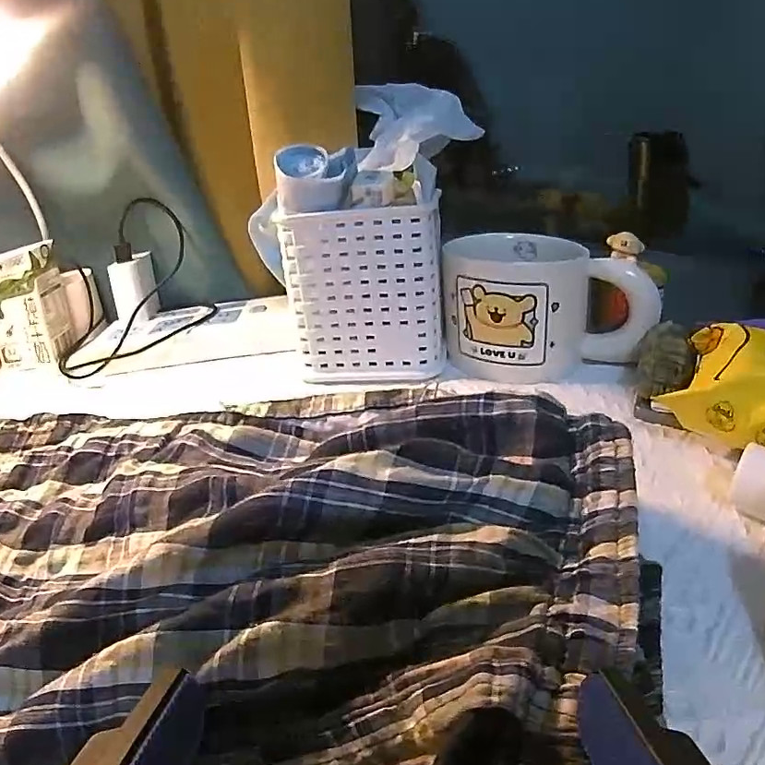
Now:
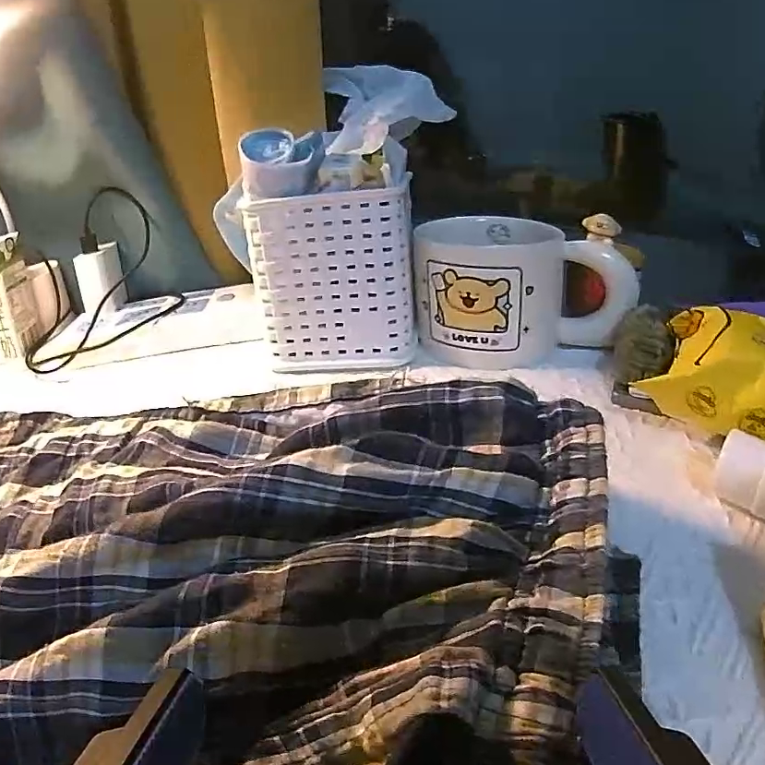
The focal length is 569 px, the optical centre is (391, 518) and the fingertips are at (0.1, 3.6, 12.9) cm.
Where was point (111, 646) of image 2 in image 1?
[161, 650]
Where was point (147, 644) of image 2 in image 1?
[197, 647]
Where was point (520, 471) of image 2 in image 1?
[553, 481]
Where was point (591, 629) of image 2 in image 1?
[628, 636]
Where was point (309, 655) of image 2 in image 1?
[356, 653]
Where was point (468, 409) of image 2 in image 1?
[502, 421]
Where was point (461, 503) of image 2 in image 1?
[498, 510]
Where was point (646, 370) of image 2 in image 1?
[667, 385]
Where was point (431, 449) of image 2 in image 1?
[467, 458]
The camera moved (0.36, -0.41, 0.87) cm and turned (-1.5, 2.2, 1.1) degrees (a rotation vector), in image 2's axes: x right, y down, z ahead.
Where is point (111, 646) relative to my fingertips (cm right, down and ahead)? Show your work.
In image 1: (161, 650)
Lens distortion: too large to triangulate
Estimated depth: about 13.5 cm
Right of the camera: about -7.4 cm
Down from the camera: about 3.4 cm
From the fingertips = (right, down, depth) - fingertips = (-7.4, 3.4, 13.5) - (0.1, 3.6, 12.9) = (-7.5, -0.2, 0.6) cm
If I closed now, would that point be between the fingertips? no
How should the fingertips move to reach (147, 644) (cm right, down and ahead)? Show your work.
In image 1: (197, 647)
Lens distortion: too large to triangulate
Estimated depth: about 13.7 cm
Right of the camera: about -6.4 cm
Down from the camera: about 3.3 cm
From the fingertips = (right, down, depth) - fingertips = (-6.4, 3.3, 13.7) - (0.1, 3.6, 12.9) = (-6.5, -0.3, 0.8) cm
If I closed now, would that point be between the fingertips? no
